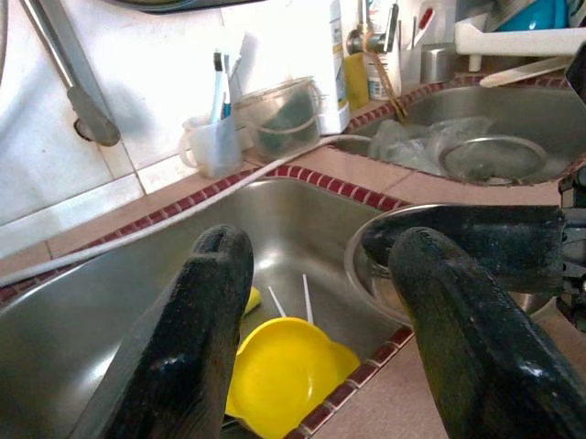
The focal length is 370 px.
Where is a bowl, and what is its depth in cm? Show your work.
Position in the image: (279, 375)
Edges: (236, 418), (323, 331)
Span in pixels = sqrt((323 - 236)**2 + (418 - 331)**2) = 123 px
True span ~ 11.0 cm
Depth = focal length * true span / span in pixels = 370 * 11.0 / 123 = 33.1 cm
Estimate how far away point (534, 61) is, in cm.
69.0
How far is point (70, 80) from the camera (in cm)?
39.5
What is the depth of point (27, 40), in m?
0.383
